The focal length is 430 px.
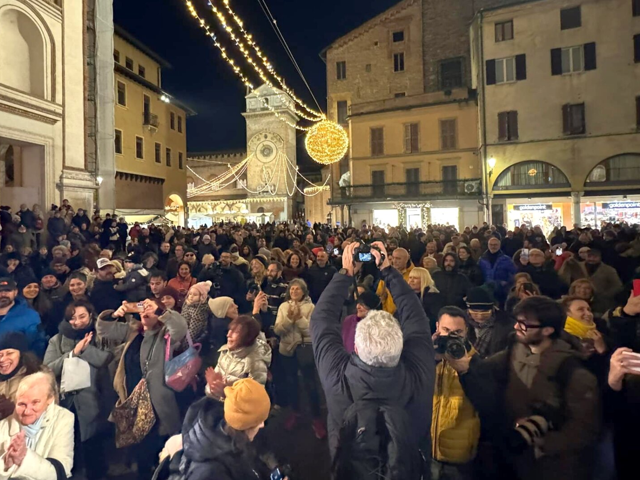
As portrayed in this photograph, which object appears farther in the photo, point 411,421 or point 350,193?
point 350,193

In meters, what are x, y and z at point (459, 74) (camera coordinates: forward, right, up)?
(27.31, 8.85, 10.61)

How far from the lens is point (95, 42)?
16309 mm

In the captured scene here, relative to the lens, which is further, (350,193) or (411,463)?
(350,193)

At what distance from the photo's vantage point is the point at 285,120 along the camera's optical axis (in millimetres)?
36690

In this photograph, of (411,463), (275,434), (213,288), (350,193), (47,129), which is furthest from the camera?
(350,193)

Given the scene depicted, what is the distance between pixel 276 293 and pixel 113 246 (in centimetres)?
703

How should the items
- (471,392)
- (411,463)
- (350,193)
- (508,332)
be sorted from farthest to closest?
(350,193) > (508,332) > (471,392) > (411,463)

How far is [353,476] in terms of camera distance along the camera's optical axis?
2299mm

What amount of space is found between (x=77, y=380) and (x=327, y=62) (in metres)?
31.4

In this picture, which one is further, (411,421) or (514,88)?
(514,88)

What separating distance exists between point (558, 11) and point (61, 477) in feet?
83.5

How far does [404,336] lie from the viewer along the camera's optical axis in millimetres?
2623

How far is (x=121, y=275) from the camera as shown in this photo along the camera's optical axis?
596 centimetres

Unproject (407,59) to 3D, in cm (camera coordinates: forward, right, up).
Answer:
(2870, 589, 1225)

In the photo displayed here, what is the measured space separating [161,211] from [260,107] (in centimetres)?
1798

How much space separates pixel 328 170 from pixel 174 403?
3619 centimetres

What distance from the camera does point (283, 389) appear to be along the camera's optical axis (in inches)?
194

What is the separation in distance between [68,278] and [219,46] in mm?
11376

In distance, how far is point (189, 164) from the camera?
138 feet

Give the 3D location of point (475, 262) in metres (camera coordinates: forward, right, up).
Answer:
(7.80, 2.72, -0.36)

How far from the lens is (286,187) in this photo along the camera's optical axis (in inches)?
1481

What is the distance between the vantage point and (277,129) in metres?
38.1
